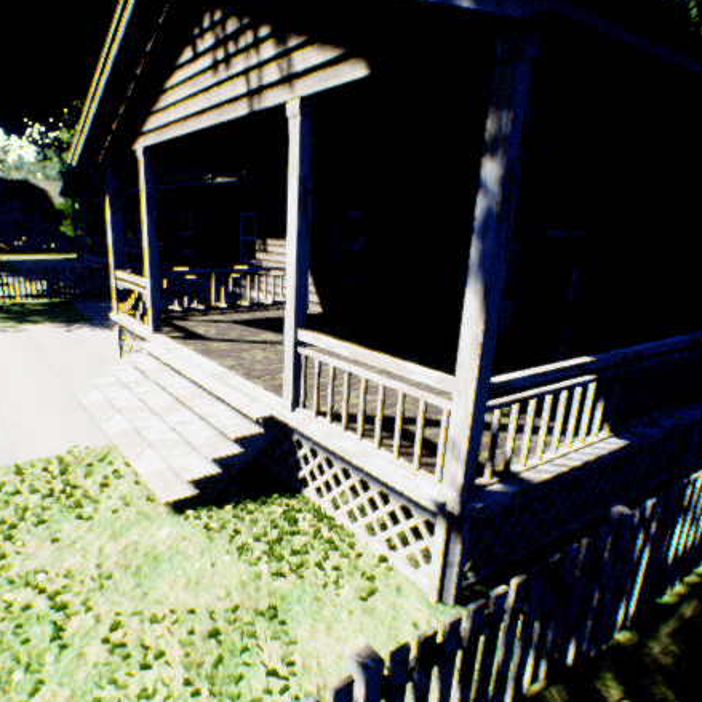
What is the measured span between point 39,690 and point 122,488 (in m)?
2.93

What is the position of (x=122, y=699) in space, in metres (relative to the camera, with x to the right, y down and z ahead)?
(-1.62, 2.48, 3.32)

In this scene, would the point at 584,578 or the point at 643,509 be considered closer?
the point at 584,578

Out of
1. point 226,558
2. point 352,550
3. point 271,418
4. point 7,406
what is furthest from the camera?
point 7,406

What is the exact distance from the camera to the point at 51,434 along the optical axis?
7.43m

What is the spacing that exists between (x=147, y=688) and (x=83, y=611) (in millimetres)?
1080

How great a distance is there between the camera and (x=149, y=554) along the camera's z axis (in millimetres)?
4889

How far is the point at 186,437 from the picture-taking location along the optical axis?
6373 mm

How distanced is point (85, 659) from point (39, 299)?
1912 centimetres

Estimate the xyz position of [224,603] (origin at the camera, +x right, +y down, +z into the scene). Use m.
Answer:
(-1.14, 2.27, 4.34)

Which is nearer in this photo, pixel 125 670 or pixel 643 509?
pixel 125 670

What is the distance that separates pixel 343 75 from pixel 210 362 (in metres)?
4.75

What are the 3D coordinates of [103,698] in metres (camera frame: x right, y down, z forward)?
(-1.75, 2.46, 3.30)

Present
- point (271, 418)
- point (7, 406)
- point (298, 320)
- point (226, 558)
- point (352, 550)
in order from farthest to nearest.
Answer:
point (7, 406)
point (271, 418)
point (298, 320)
point (352, 550)
point (226, 558)

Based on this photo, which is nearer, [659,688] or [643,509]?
[659,688]

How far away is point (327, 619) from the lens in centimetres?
430

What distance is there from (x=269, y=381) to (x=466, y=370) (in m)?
4.03

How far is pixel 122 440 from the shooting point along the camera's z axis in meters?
7.02

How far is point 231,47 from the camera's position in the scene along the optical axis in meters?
6.30

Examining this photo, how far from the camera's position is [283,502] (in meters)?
6.08

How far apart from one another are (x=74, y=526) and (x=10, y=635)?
1.55 meters

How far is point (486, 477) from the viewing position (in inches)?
184

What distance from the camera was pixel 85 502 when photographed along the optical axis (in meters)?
5.68
